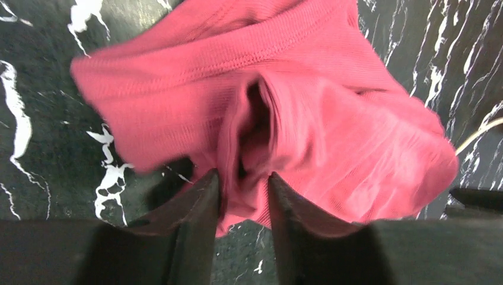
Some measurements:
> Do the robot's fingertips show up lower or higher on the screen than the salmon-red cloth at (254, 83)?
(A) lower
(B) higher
A
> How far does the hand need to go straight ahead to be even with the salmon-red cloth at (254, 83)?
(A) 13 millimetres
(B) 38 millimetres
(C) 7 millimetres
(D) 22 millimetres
B
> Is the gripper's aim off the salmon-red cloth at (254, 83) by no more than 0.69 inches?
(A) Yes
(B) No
B
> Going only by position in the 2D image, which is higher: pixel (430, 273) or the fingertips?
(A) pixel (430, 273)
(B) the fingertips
B
